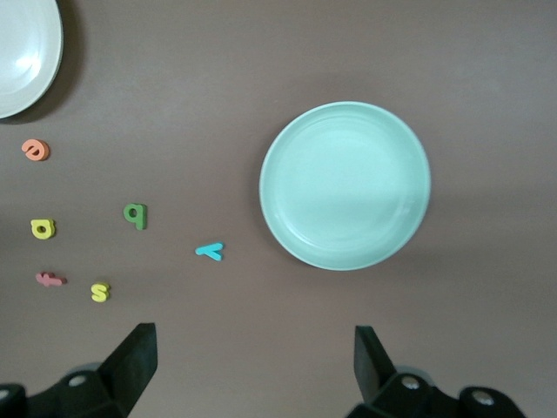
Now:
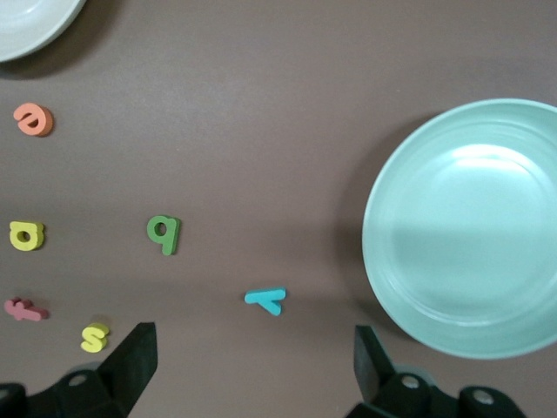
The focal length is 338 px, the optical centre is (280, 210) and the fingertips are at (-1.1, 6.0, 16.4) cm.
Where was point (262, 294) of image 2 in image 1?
[207, 247]
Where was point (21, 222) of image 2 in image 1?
[38, 220]
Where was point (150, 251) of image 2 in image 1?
[128, 228]
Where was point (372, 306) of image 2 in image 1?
[281, 247]
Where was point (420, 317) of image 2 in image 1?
[311, 249]
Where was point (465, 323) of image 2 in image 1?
[343, 250]
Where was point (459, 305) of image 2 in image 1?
[337, 238]
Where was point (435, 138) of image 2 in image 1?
[301, 130]
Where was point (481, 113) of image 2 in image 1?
[328, 112]
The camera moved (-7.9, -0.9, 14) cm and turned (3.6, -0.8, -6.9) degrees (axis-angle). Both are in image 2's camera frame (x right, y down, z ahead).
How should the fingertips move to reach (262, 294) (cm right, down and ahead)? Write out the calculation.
In image 1: (207, 247)
Lens distortion: small
Without the rotation = (207, 247) rotated by (-3.6, 0.8, 6.9) degrees = (206, 260)
Disparity in x = 206 − 262 = -56 px
Pixels from centre = 206 − 280 = -74 px
Depth = (focal length × move right − pixels from centre × move ahead) ÷ disparity = (338 × (-7.9) − (-74) × 14) ÷ (-56) = (-2670.2 − (-1036)) ÷ (-56) = -1634.2 ÷ (-56) = 29.2 cm
Right of the camera = (x − centre x) × depth ÷ focal length = (262 − 280) × 29.2 ÷ 338 = -1.6 cm
Down from the camera = (y − centre y) × depth ÷ focal length = (294 − 210) × 29.2 ÷ 338 = 7.3 cm
From the fingertips = (right, down, depth) − fingertips = (-1.6, 7.3, 29.2) − (-1.1, 6.0, 16.4) = (-0.5, 1.3, 12.8) cm
If I closed now, would that point be between the fingertips? no
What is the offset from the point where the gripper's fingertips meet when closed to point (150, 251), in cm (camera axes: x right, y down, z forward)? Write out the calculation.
In image 1: (128, 228)
Lens distortion: small
Without the rotation = (128, 228) rotated by (-3.6, 0.8, 6.9) degrees = (131, 231)
Disparity in y = 231 − 251 = -20 px
Pixels from centre = 231 − 210 = 21 px
Depth = (focal length × move down − pixels from centre × move ahead) ÷ disparity = (338 × (-0.9) − 21 × 14) ÷ (-20) = (-304.2 − 294) ÷ (-20) = -598.2 ÷ (-20) = 29.9 cm
Right of the camera = (x − centre x) × depth ÷ focal length = (150 − 280) × 29.9 ÷ 338 = -11.5 cm
Down from the camera = (y − centre y) × depth ÷ focal length = (251 − 210) × 29.9 ÷ 338 = 3.6 cm
From the fingertips = (right, down, depth) − fingertips = (-11.5, 3.6, 29.9) − (-1.1, 6.0, 16.4) = (-10.4, -2.4, 13.5) cm
If I closed now, would that point be between the fingertips? no
